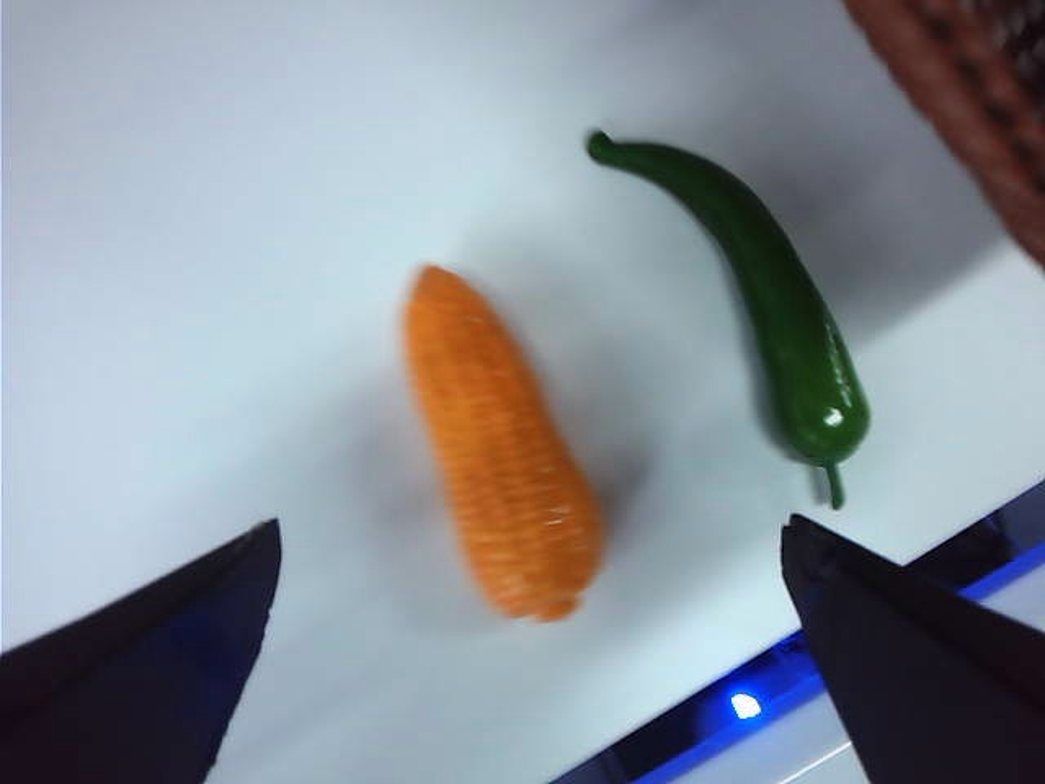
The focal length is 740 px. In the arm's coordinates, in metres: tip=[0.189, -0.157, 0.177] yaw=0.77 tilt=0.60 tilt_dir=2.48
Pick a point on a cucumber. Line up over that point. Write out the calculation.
Cucumber: at (769, 311)
Going straight down, the gripper lands at: (570, 554)
Error right in the image ≈ 0.076 m
Error up in the image ≈ 0.088 m
Image right, in the arm's axes = (cos(yaw), sin(yaw)) = (cos(0.77), sin(0.77)) = (0.718, 0.696)
Image up, in the arm's axes = (-sin(yaw), cos(yaw)) = (-0.696, 0.718)
Move = error right × image right + error up × image up = 0.076 × (0.718, 0.696) + 0.088 × (-0.696, 0.718) = (-0.007, 0.116) m
Target = tip + move = (0.189, -0.157) + (-0.007, 0.116) = (0.182, -0.041) m
Length of the move = √((-0.007)² + 0.116²) = 0.116 m
Already lined up (within 0.02 m)? 0.116 ≥ 0.02, so no
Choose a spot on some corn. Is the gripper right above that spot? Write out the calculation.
Corn: at (500, 451)
Going straight down, the gripper lands at: (570, 554)
Error right in the image ≈ -0.023 m
Error up in the image ≈ 0.035 m
Image right, in the arm's axes = (cos(yaw), sin(yaw)) = (cos(0.77), sin(0.77)) = (0.718, 0.696)
Image up, in the arm's axes = (-sin(yaw), cos(yaw)) = (-0.696, 0.718)
Move = error right × image right + error up × image up = -0.023 × (0.718, 0.696) + 0.035 × (-0.696, 0.718) = (-0.041, 0.009) m
Target = tip + move = (0.189, -0.157) + (-0.041, 0.009) = (0.148, -0.148) m
Length of the move = √((-0.041)² + 0.009²) = 0.042 m
Lined up (within 0.02 m)? 0.042 ≥ 0.02, so no
